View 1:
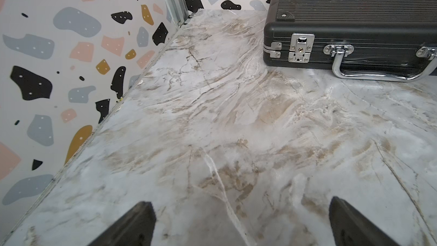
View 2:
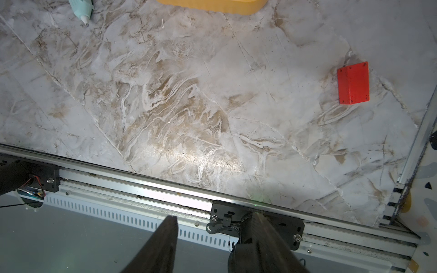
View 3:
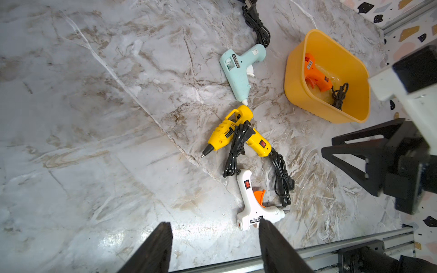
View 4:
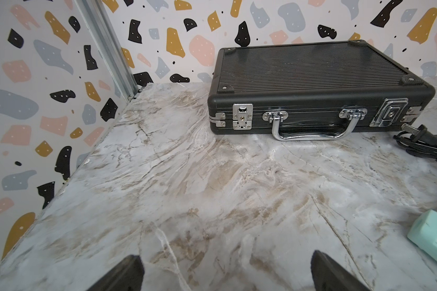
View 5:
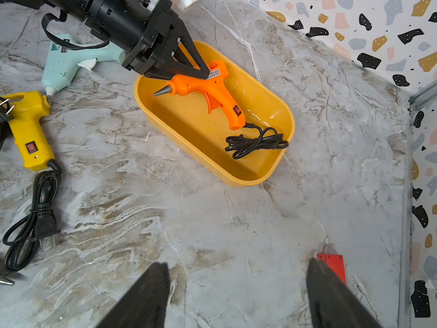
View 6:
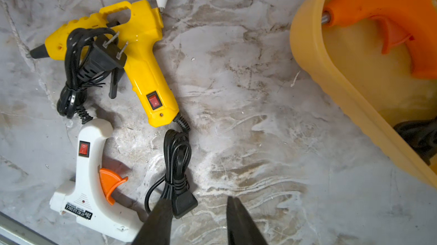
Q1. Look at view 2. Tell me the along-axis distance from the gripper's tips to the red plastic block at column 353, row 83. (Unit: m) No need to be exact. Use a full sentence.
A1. Along where the gripper points, the separation between its tips and the red plastic block at column 353, row 83 is 0.19 metres.

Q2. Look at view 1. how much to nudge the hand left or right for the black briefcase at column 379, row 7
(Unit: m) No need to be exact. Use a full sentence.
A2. The left/right displacement of the black briefcase at column 379, row 7 relative to the tool tip is 0.18 metres to the right.

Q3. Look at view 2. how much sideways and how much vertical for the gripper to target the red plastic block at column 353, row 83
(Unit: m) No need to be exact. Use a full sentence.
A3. Pointing the fingers straight at the red plastic block at column 353, row 83 calls for a shift of 0.22 metres to the right and 0.05 metres up.

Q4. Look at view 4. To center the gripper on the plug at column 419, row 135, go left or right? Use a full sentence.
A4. The lateral correction needed for the plug at column 419, row 135 is to the right.

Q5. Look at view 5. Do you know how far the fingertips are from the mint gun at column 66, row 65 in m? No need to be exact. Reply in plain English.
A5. Distance from the fingertips to the mint gun at column 66, row 65: 0.42 metres.

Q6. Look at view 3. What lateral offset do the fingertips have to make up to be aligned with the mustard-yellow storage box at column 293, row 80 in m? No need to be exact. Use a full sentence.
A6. Seen from the wrist camera, the mustard-yellow storage box at column 293, row 80 is offset from the fingertips by 0.17 metres to the right.

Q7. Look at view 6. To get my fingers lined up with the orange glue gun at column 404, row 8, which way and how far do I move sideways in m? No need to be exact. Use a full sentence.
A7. Measured sideways from the fingers, the position of the orange glue gun at column 404, row 8 is 0.18 metres to the right.

